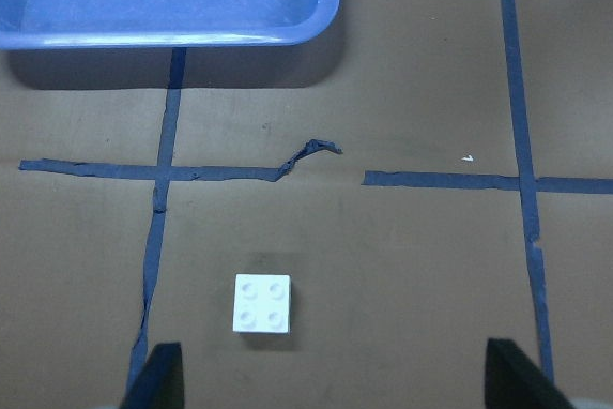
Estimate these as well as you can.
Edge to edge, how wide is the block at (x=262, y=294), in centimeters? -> I'd put it at 3.2 cm.
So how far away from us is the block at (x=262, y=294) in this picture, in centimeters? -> Maybe 28.8 cm.
